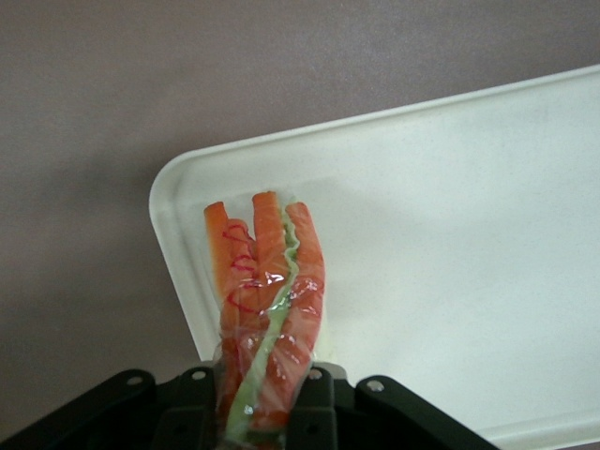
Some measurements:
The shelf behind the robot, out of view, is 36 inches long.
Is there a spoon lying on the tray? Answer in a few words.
No, there isn't a spoon.

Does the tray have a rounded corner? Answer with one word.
Yes

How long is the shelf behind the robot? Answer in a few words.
36 inches

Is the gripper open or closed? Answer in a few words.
Closed around an item

How far is the point at (197,199) from the spot located at (266,291)?
The distance is about 9.5 centimeters.

